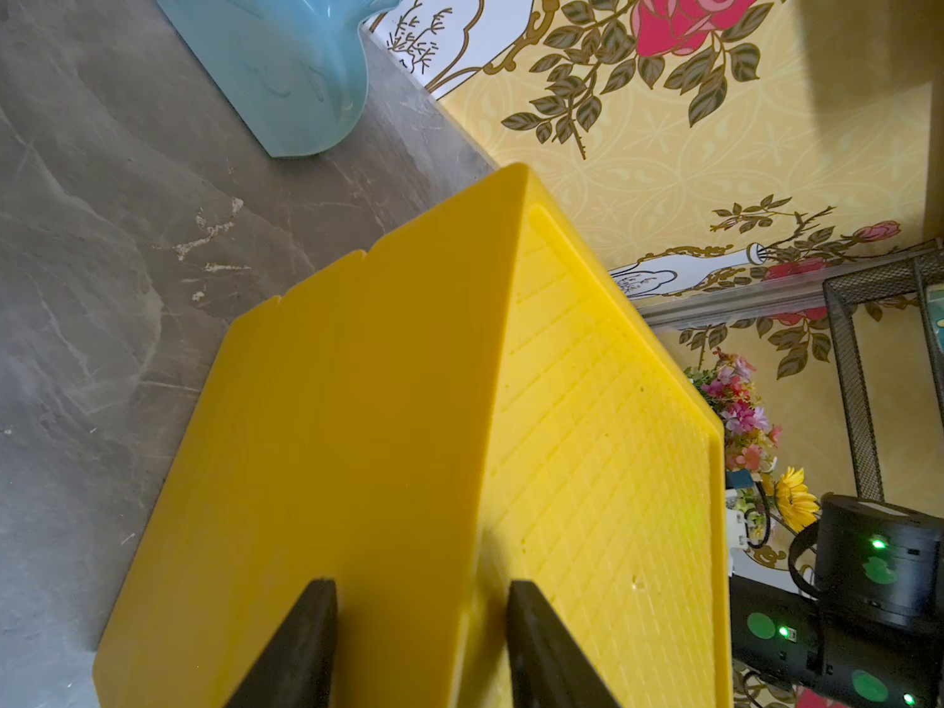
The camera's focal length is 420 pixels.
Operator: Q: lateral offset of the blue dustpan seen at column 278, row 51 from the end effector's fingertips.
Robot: For the blue dustpan seen at column 278, row 51: 10.0 cm to the left.
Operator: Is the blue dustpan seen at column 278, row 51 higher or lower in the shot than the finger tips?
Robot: The blue dustpan seen at column 278, row 51 is higher in the shot.
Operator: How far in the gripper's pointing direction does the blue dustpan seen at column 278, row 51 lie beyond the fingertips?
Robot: Approximately 31.8 cm.
